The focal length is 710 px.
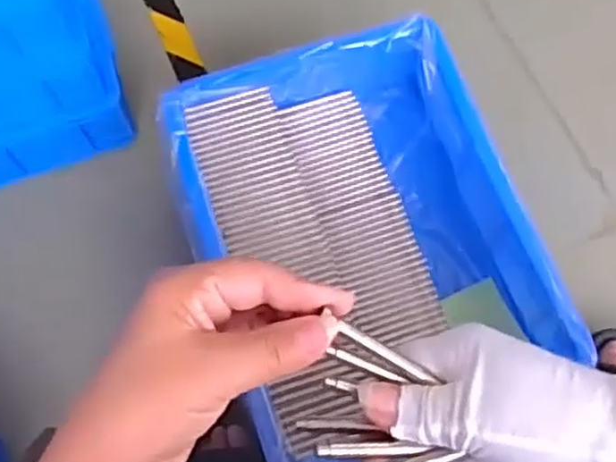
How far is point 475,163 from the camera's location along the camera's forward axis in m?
0.712

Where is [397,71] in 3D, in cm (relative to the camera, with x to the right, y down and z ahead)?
(10.3, -18.3, 80.8)

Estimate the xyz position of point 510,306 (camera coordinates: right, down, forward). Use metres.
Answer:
(0.210, 0.078, 0.734)

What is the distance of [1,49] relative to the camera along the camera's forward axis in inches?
28.91

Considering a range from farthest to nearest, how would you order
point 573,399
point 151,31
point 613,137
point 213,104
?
point 151,31 > point 613,137 > point 213,104 > point 573,399

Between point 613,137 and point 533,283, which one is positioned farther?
point 613,137

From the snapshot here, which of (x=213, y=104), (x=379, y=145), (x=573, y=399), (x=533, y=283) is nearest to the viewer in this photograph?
(x=573, y=399)

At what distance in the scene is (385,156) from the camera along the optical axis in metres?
0.811

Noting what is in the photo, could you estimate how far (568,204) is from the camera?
931 millimetres

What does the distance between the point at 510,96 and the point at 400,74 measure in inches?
10.82

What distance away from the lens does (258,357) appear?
0.311 metres

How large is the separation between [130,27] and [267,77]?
35.9 cm

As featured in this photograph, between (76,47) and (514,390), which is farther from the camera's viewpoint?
(76,47)

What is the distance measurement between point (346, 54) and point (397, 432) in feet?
1.623

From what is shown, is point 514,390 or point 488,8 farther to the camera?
point 488,8

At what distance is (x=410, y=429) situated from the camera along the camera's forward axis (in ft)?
1.038

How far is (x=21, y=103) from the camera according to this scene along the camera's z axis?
81.4 cm

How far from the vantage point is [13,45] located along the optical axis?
734mm

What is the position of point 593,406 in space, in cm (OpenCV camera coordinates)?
(11.8, 7.2, 29.2)

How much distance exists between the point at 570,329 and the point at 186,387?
44.3 cm

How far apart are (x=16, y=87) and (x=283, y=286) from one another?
58.6cm

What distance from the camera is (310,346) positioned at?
1.041ft

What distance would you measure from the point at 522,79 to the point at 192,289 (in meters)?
0.801
